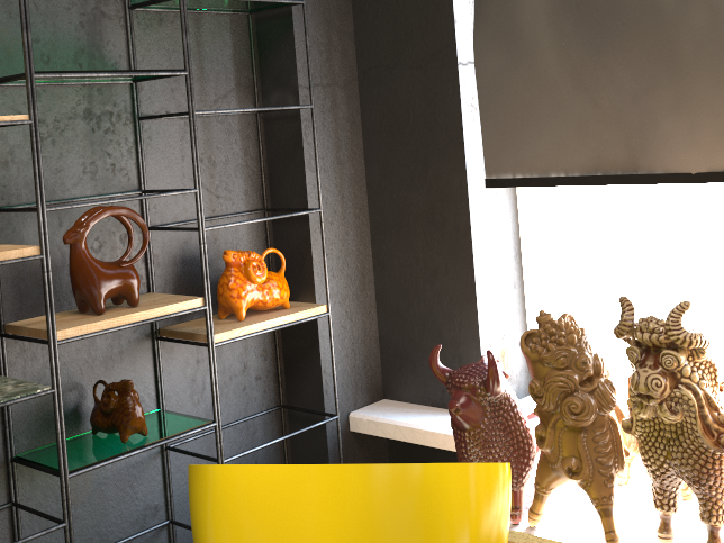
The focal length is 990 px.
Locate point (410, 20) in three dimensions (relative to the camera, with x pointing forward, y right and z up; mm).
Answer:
(3248, 164, 834)

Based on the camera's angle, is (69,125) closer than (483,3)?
Yes

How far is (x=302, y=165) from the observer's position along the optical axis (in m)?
3.28

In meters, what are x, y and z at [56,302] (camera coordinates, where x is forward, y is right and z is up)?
(2.82, -0.86, -0.09)

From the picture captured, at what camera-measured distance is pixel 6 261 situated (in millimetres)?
2408

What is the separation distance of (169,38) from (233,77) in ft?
0.93

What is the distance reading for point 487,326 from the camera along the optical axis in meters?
3.31

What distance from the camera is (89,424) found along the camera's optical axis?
293 centimetres

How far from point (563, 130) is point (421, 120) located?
542 mm

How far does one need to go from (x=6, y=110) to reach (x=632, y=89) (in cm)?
174

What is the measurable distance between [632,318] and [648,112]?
0.80m

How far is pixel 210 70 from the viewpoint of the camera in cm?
319

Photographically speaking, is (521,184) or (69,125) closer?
(69,125)

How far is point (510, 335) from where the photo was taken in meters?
3.42

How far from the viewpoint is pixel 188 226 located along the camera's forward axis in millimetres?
3152

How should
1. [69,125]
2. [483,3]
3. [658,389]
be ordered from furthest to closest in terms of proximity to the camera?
1. [483,3]
2. [69,125]
3. [658,389]

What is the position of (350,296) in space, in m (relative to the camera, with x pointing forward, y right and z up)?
(3.46, -0.04, -0.08)

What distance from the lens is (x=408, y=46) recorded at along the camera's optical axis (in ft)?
10.7

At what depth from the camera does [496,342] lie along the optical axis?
11.0 ft

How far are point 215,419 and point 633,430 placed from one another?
1203 millimetres

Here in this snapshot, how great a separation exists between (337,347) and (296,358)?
0.48 ft

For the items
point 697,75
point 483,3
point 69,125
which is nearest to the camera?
point 697,75

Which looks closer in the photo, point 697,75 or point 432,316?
point 697,75
